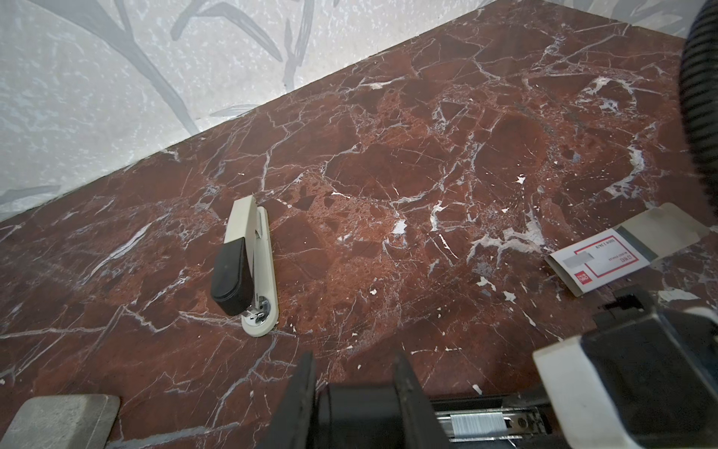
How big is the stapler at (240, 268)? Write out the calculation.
Real size: about 13.9 cm
Opposite edges: (233, 204), (248, 334)
Apparent size = sqrt((248 - 233)^2 + (334 - 204)^2) = 131 px
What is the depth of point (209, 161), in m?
0.416
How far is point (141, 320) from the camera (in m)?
0.280
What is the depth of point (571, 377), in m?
0.086
